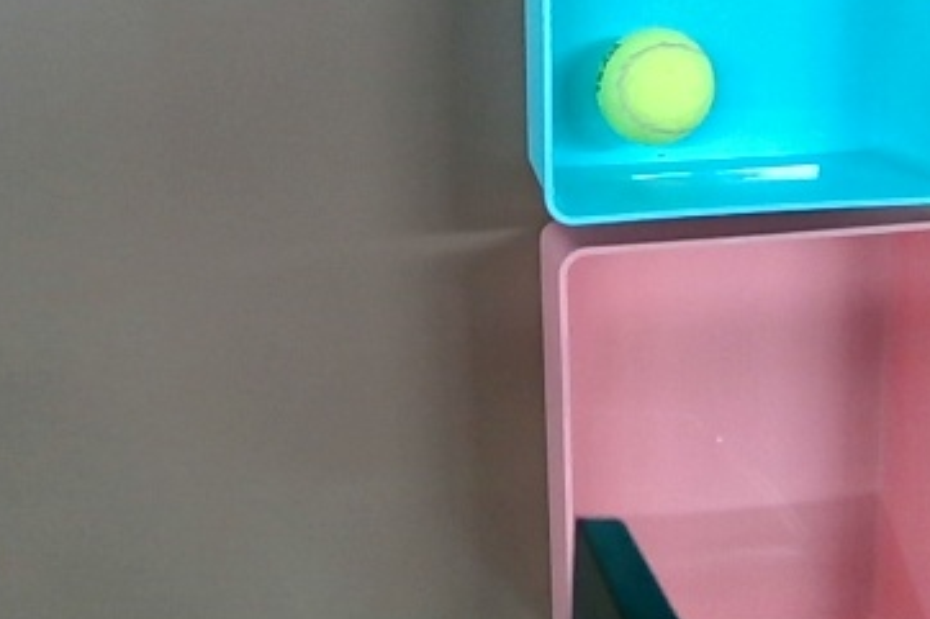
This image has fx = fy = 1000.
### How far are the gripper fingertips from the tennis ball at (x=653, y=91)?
434 millimetres

